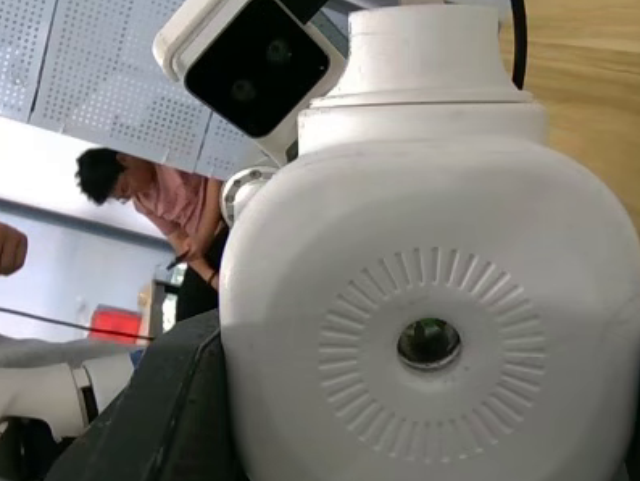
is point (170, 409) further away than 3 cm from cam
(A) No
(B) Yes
B
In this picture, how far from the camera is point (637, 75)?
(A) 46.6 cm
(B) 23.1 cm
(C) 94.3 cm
A
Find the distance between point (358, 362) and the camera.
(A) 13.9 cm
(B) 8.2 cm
B
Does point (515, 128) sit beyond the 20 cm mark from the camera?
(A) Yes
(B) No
B
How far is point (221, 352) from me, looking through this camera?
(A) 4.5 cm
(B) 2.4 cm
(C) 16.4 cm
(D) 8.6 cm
D
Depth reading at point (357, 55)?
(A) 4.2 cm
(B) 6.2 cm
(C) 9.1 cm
C
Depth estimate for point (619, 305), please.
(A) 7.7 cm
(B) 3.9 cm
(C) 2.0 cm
A
